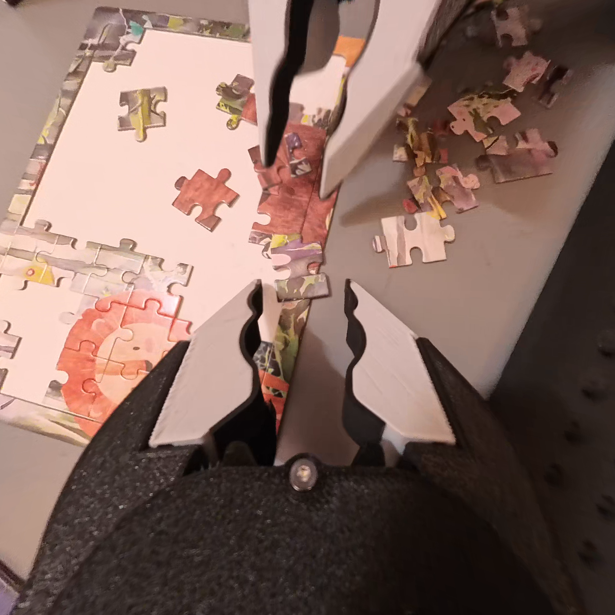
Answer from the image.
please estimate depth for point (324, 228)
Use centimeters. About 16 cm
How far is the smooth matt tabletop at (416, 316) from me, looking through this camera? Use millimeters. About 150 mm
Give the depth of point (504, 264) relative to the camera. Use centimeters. About 15 cm
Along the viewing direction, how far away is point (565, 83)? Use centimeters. About 17 cm
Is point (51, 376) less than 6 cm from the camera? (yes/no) No
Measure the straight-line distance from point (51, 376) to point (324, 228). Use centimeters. About 19 cm
